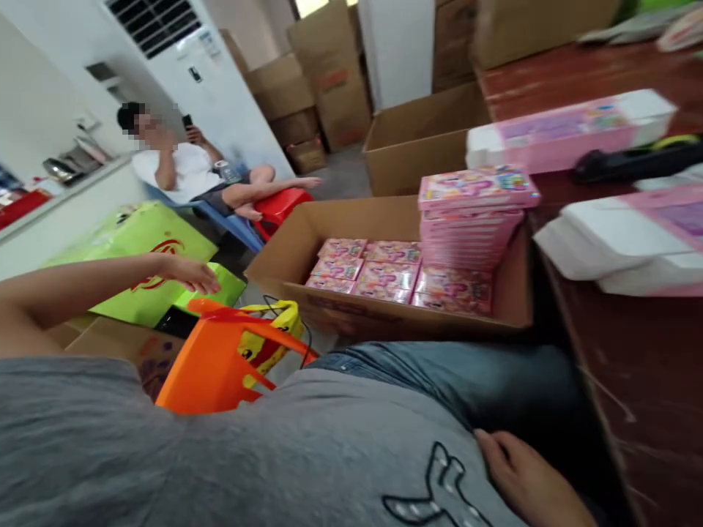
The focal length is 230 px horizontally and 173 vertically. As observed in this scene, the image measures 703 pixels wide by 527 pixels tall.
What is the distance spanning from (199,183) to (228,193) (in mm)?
332

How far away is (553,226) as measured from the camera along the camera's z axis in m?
0.50

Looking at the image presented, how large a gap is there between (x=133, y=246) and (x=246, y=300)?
27.27 inches

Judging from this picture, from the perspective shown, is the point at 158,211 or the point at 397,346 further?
the point at 158,211

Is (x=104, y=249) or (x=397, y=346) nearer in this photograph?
(x=397, y=346)

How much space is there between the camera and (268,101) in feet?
5.35

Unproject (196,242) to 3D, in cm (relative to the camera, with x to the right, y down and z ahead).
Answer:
(-78.3, -14.5, 103.1)

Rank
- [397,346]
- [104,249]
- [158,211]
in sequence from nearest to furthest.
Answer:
[397,346]
[104,249]
[158,211]

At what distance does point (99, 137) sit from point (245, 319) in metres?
1.73

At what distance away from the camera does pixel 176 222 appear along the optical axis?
3.096 feet

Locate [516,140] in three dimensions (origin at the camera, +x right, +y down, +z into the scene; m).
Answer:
(0.340, -0.357, 0.644)

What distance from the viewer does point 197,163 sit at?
1.18 meters

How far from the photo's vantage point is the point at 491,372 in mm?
456

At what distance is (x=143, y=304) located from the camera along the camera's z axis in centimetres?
85.1

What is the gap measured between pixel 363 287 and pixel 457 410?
481 mm

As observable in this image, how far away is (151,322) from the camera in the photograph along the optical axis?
89.8 centimetres

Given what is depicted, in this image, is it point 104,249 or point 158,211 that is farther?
point 158,211

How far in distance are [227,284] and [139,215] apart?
0.63 metres

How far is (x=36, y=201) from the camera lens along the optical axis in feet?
2.78

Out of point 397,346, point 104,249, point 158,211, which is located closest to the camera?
point 397,346

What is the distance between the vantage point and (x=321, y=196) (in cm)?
196.4

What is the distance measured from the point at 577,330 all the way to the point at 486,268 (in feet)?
1.35

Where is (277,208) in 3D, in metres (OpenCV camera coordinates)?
(-0.397, -0.400, 1.211)
